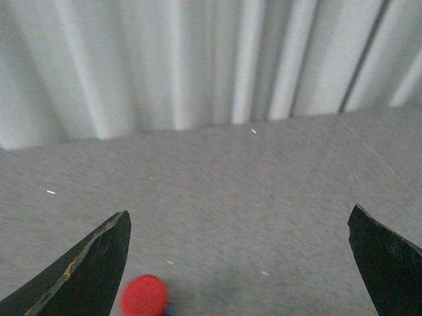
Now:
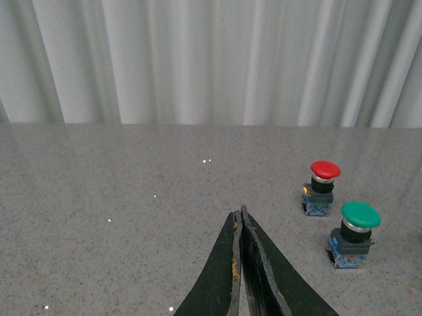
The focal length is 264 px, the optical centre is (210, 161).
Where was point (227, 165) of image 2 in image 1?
[41, 236]
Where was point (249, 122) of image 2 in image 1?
[103, 131]
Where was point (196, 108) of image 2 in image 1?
[13, 124]
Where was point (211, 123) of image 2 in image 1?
[48, 138]
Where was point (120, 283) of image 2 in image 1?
out of view
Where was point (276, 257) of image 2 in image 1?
on the gripper
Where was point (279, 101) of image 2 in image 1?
[139, 99]
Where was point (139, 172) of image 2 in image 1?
out of view
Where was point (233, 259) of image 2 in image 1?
on the gripper
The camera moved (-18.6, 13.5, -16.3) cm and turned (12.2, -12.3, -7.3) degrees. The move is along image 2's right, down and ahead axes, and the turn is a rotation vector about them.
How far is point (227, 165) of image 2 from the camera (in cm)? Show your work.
Same point in image 1: (41, 236)
Lens distortion: small
Without the rotation = (41, 236) rotated by (-12.2, 12.3, 7.3) degrees = (92, 271)
Disparity in x = 92 - 227 = -135 px
Pixels from centre = 92 - 210 = -118 px
Depth = (focal length · move right - pixels from centre · move ahead) / disparity = (264 · (-18.6) - (-118) · (-16.3)) / (-135) = (-4910.4 - 1923.4) / (-135) = -6833.8 / (-135) = 50.6 cm
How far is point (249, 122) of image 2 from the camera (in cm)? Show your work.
Same point in image 1: (103, 131)
Lens distortion: small
Without the rotation = (103, 131) rotated by (-12.2, 12.3, 7.3) degrees = (166, 179)
Disparity in x = 166 - 249 = -83 px
Pixels from centre = 166 - 210 = -44 px
Depth = (focal length · move right - pixels from centre · move ahead) / disparity = (264 · (-18.6) - (-44) · (-16.3)) / (-83) = (-4910.4 - 717.2) / (-83) = -5627.6 / (-83) = 67.8 cm
